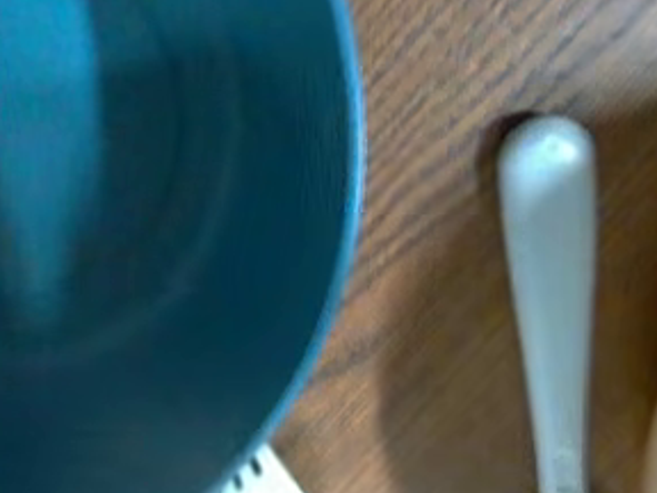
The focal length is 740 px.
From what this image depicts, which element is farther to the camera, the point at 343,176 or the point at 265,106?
the point at 265,106

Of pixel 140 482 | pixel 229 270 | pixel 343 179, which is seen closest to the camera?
pixel 343 179

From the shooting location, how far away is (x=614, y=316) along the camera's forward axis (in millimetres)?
193

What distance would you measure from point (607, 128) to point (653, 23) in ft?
0.08

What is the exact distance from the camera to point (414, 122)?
0.582 feet

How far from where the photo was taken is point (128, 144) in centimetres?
17.4

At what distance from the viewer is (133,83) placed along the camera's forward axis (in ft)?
0.56

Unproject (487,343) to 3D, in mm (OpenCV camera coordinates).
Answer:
(41, 25, 194)

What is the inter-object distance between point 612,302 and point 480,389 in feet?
0.13

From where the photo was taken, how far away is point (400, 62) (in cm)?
17.3

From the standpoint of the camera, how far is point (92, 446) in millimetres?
157

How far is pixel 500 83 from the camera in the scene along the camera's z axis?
17.6 cm

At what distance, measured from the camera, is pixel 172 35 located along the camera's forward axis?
0.549 feet

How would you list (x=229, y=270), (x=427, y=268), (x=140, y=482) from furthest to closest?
(x=427, y=268)
(x=229, y=270)
(x=140, y=482)

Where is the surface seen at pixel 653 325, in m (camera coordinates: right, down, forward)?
(0.083, 0.020, 0.194)

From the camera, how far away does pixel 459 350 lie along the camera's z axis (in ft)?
0.64

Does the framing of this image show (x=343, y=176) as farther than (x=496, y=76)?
No

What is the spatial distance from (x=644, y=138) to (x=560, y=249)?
0.03m

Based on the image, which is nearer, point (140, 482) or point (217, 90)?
point (140, 482)

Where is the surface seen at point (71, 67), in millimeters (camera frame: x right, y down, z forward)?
(-60, -42, 170)

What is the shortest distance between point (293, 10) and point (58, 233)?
90mm
